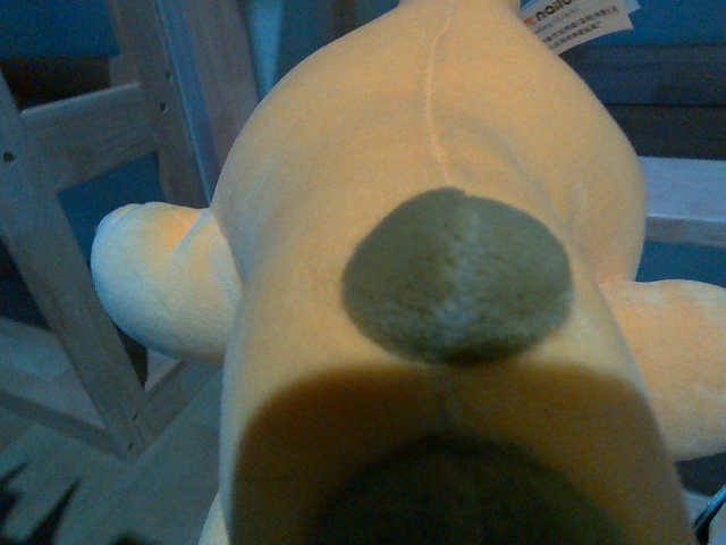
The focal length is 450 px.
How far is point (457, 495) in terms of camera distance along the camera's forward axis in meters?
0.07

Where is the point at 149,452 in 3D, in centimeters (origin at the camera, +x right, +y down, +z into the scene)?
(-34.0, 27.8, 71.2)

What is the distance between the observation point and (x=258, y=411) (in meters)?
0.08

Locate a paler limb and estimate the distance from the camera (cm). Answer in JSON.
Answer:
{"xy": [160, 274], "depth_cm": 11.1}

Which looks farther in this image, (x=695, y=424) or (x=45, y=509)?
(x=45, y=509)

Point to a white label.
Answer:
(573,17)

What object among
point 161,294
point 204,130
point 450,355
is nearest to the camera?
point 450,355

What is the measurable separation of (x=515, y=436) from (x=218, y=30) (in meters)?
0.34

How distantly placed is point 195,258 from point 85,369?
626 mm

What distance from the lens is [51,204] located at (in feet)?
1.69

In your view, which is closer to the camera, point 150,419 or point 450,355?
point 450,355

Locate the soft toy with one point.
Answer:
(454, 170)

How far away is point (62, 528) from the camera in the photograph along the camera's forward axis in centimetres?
62.2

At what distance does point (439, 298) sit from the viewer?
0.241ft

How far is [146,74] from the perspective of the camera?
619 millimetres

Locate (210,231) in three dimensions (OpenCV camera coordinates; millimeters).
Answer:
(-37, -11, 110)

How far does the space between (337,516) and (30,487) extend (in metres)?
0.83

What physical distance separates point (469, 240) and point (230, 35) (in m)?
0.33

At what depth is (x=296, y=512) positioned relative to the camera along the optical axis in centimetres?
7.6

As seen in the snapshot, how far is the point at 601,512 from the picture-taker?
2.81 inches
